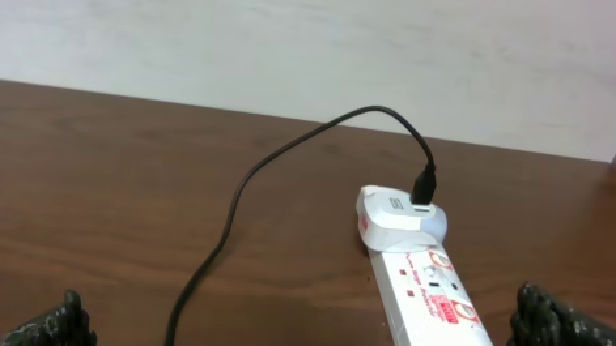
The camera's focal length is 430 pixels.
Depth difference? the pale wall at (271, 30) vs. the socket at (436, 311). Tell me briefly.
The pale wall at (271, 30) is farther by 264 millimetres.
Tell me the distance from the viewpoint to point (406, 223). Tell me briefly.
342 millimetres, roughly.
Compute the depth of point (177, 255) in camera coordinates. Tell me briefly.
The depth is 344 millimetres.
